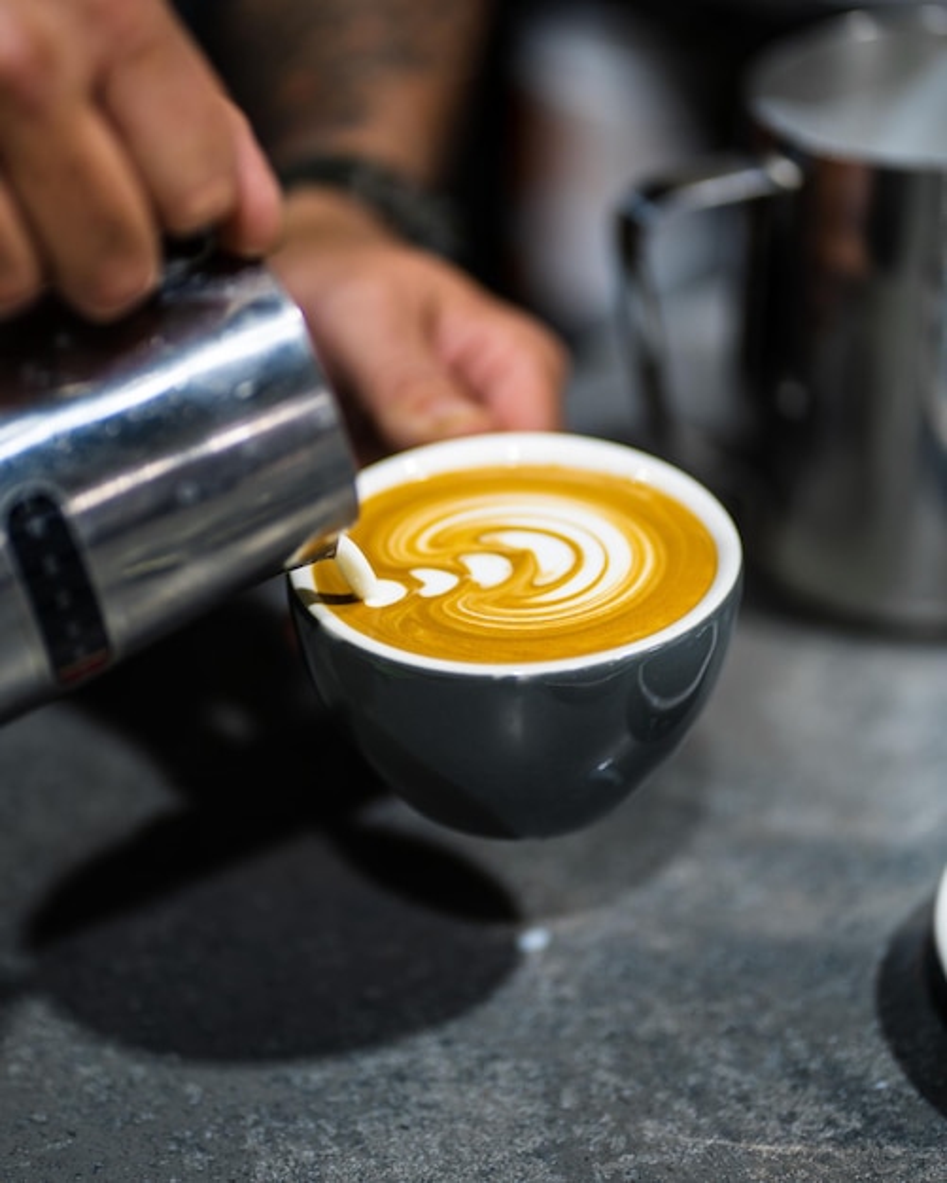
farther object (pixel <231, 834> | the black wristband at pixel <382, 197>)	the black wristband at pixel <382, 197>
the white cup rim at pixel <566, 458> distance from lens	56 cm
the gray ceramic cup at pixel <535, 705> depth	48 cm
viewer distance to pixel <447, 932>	55 cm
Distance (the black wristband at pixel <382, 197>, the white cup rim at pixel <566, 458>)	26 cm
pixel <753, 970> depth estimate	54 cm
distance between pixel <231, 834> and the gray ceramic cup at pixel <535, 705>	13 cm
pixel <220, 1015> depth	53 cm
